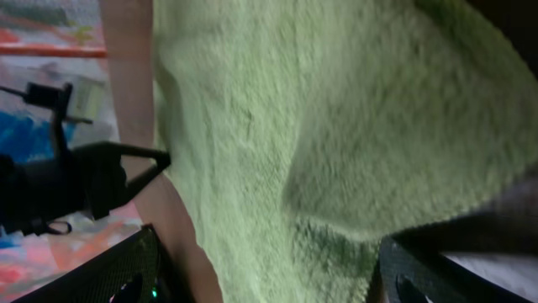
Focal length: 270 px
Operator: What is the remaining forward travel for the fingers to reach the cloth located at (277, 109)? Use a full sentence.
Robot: Looking down the gripper's axis, the fingertips are behind the cloth located at (277, 109) by 0.054 m.
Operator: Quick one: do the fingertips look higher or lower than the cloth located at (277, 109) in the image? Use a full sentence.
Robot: The fingertips are lower in the image.
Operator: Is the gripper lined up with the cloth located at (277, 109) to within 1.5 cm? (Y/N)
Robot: N
